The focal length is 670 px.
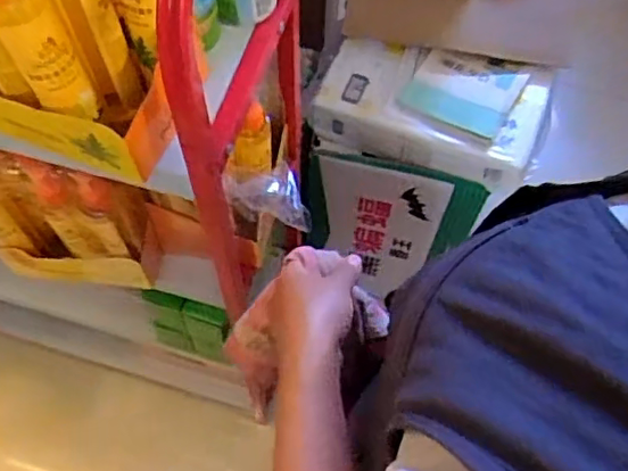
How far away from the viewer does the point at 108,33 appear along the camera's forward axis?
485 mm

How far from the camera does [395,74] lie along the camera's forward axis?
3.437ft

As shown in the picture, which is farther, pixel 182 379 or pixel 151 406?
pixel 151 406

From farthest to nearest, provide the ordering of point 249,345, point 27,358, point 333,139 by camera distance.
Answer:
point 27,358 > point 333,139 > point 249,345

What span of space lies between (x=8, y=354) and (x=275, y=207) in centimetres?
106.3

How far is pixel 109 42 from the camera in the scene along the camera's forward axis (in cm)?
49.1

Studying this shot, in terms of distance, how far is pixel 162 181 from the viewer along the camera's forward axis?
22.14 inches

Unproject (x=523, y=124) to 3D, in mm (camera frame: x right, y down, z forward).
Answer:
(317, -168, 1005)

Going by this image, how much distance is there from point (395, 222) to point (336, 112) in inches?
10.52

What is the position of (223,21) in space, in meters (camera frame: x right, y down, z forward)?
(-0.083, -0.197, 0.612)

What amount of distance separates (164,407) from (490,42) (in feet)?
3.798

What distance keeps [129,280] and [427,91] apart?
1.762 ft

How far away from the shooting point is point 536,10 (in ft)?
3.413

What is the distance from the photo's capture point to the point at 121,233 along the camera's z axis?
0.695 metres

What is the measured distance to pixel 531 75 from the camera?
3.372 ft

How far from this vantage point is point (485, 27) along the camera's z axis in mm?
1042

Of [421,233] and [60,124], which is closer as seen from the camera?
[60,124]

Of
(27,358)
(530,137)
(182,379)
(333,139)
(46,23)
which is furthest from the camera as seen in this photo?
(27,358)

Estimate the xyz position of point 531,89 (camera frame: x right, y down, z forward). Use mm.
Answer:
(333, -224, 1017)

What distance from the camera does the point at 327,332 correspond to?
1.550 feet

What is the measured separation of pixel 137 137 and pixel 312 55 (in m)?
0.738

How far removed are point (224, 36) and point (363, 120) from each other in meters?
0.435

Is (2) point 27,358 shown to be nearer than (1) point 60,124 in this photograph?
No
